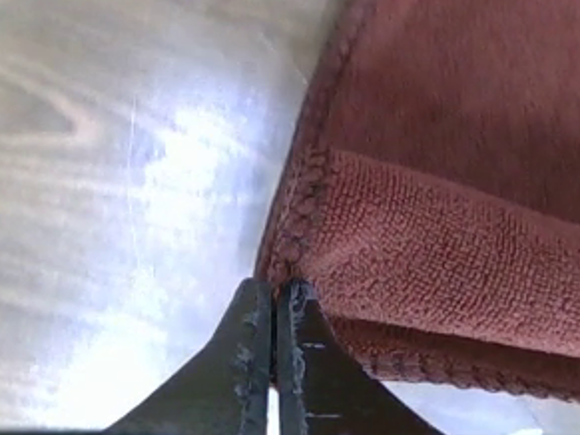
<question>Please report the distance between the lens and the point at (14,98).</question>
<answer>18.8cm.</answer>
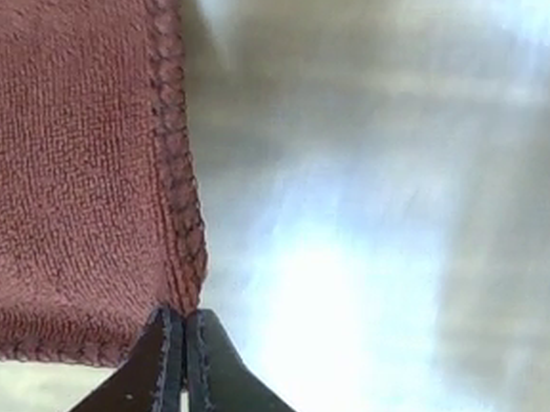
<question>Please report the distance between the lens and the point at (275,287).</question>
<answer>19.2cm.</answer>
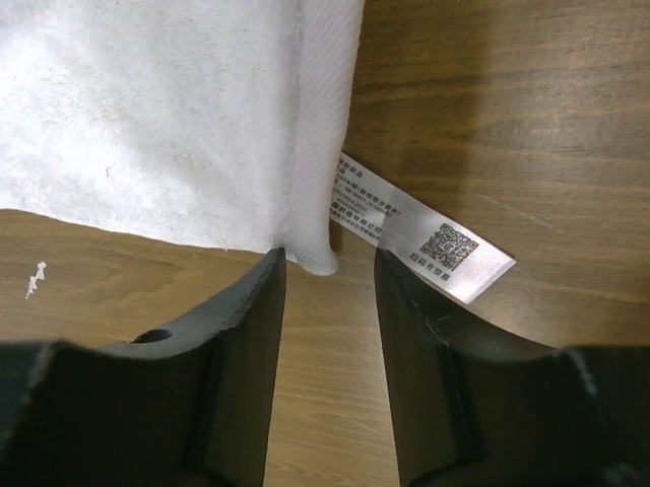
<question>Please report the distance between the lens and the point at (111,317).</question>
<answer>23.5cm.</answer>
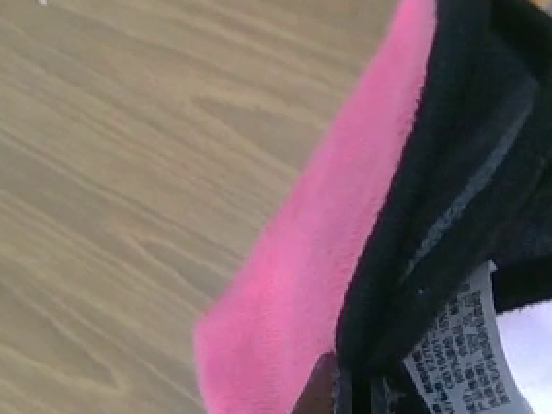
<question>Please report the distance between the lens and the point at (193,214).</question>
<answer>36.7cm.</answer>
